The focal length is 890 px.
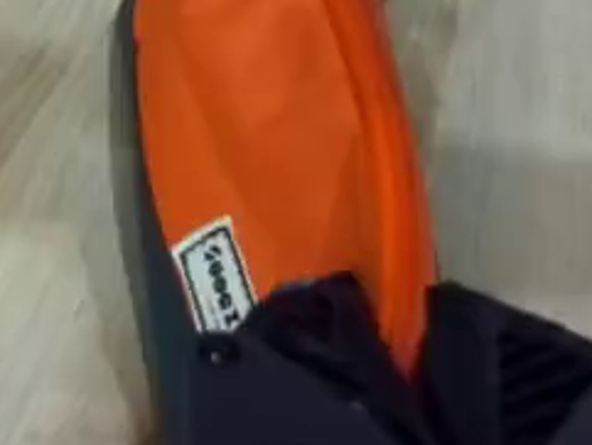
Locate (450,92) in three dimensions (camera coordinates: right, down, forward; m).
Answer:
(0.063, -0.054, 0.385)

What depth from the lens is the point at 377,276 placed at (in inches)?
7.99

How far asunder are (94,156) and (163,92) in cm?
4.7

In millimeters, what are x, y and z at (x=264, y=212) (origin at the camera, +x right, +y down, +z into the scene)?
(-8, -3, 230)

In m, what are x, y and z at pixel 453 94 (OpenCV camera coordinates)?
(0.064, -0.053, 0.384)

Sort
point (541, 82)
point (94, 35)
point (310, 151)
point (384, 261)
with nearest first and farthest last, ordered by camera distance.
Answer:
point (384, 261) < point (310, 151) < point (94, 35) < point (541, 82)

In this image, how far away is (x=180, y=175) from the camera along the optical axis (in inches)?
9.86

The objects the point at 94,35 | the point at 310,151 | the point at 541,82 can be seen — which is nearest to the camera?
the point at 310,151

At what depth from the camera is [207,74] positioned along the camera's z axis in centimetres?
24.9

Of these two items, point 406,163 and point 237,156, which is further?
point 237,156

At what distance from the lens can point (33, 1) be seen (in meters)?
0.328

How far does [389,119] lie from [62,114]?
13.3 cm

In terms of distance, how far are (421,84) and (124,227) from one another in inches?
6.13

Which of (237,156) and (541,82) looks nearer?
(237,156)

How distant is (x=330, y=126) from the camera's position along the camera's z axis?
8.85 inches

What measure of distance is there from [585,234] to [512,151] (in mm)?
43

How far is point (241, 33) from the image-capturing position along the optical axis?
245 millimetres

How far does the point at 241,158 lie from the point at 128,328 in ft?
0.217

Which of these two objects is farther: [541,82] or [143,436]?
[541,82]

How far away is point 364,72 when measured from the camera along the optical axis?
0.225m

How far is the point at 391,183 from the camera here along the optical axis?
207 millimetres

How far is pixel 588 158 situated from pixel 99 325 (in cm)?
22.8

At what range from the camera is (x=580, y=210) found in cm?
37.0
